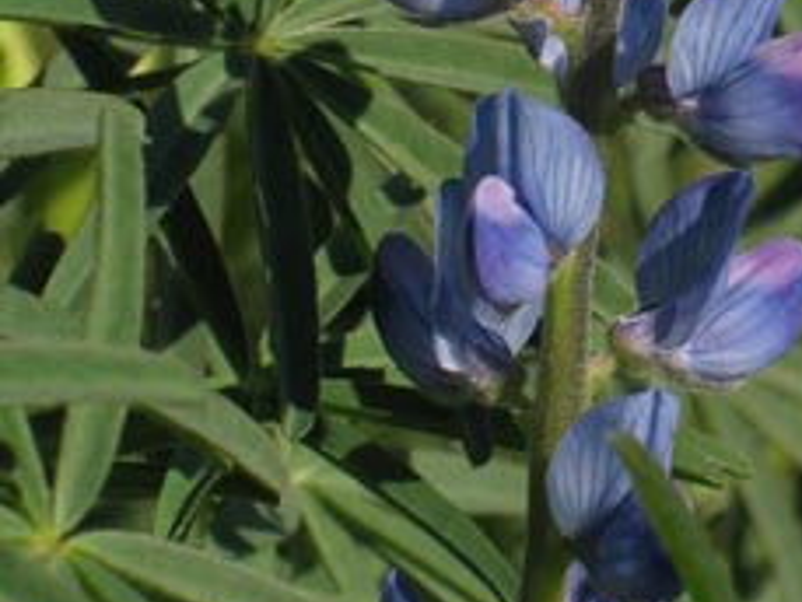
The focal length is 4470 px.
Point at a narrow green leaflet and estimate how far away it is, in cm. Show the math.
Pixel: (106, 313)
Edge pixels: (64, 533), (134, 113)
Size in pixels = √((134 − 64)² + (533 − 113)²) = 426 px
Physical size ≈ 3.6 cm
Distance from the camera = focal length × physical size / size in pixels = 4470 × 3.6 / 426 = 37.8 cm
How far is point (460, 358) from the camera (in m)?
0.378
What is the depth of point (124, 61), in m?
0.442
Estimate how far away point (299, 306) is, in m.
0.403
